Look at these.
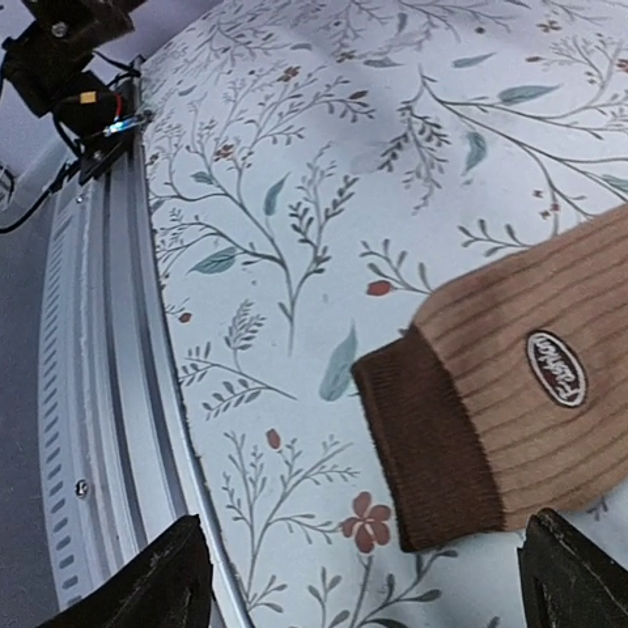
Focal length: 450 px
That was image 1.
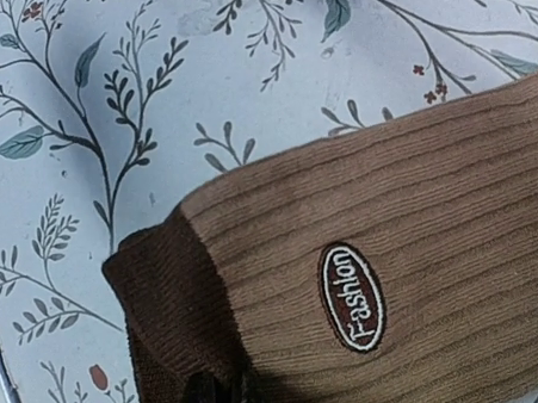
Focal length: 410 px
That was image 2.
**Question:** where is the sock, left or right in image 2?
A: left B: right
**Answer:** B

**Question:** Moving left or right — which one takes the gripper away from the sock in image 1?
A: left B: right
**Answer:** A

